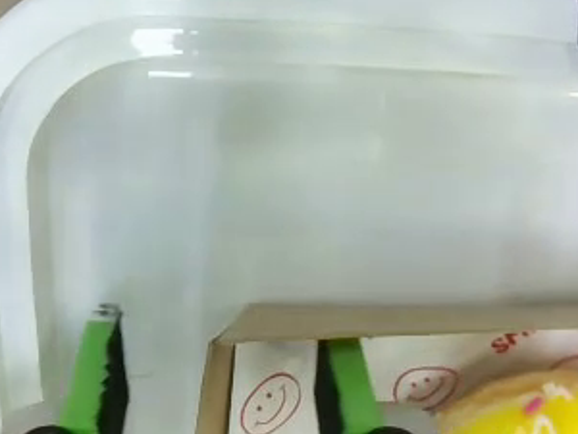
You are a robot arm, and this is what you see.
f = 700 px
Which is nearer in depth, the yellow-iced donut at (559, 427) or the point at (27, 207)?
the point at (27, 207)

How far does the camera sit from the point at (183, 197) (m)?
0.150 metres

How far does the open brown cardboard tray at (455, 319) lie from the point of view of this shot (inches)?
6.3 inches

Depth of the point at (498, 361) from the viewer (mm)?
177 millimetres

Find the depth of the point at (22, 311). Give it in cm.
14.3 centimetres

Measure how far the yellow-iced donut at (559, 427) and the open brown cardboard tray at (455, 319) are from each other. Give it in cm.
3.8 centimetres

